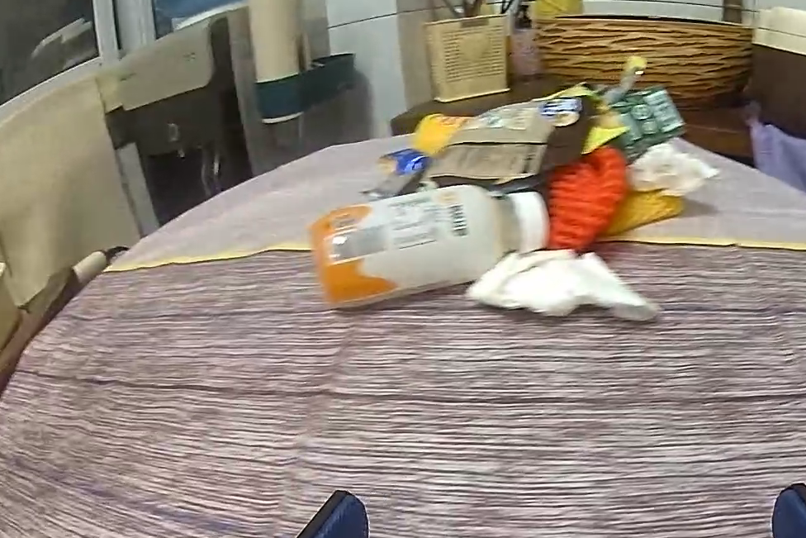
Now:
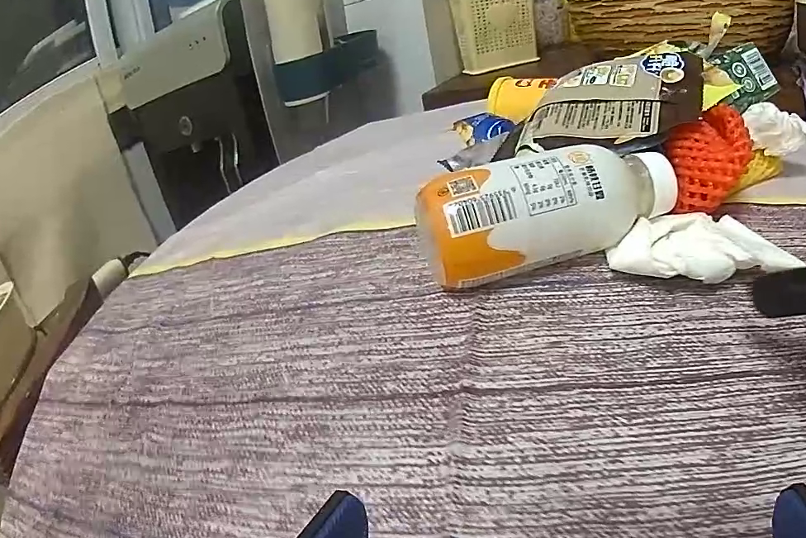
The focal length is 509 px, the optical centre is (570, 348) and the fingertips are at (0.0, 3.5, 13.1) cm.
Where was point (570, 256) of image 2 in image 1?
[440, 285]
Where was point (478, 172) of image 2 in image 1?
[360, 209]
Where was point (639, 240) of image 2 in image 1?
[499, 273]
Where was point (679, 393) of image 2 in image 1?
[489, 411]
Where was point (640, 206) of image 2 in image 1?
[509, 242]
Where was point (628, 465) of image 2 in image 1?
[424, 466]
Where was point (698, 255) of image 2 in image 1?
[541, 290]
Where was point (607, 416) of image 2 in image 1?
[422, 425]
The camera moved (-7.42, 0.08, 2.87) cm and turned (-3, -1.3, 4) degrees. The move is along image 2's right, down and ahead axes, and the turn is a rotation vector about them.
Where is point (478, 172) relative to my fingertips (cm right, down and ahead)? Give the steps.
In image 1: (360, 209)
Lens distortion: too large to triangulate
Estimated depth: about 23.5 cm
Right of the camera: about -4.5 cm
Down from the camera: about -8.6 cm
Offset = (right, down, depth) - fingertips = (-4.5, -8.6, 23.5) - (0.0, 3.5, 13.1) = (-4.5, -12.1, 10.4) cm
Would closing now pinch that exact spot? no
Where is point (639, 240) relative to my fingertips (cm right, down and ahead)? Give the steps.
In image 1: (499, 273)
Lens distortion: small
Corrected for the turn = (499, 273) rotated by (3, 1.3, -4) degrees = (504, 251)
Parallax in x = 504 - 639 = -135 px
Pixels from centre = 504 - 570 = -66 px
Depth = (focal length * move right - pixels from centre * move ahead) / parallax = (509 * (-7.42) - (-66) * 2.87) / (-135) = (-3776.78 - (-189.42)) / (-135) = -3587.36 / (-135) = 26.6 cm
Right of the camera: about 3.7 cm
Down from the camera: about -5.8 cm
Offset = (right, down, depth) - fingertips = (3.7, -5.8, 26.6) - (0.0, 3.5, 13.1) = (3.7, -9.3, 13.5) cm
Would closing now pinch that exact spot? no
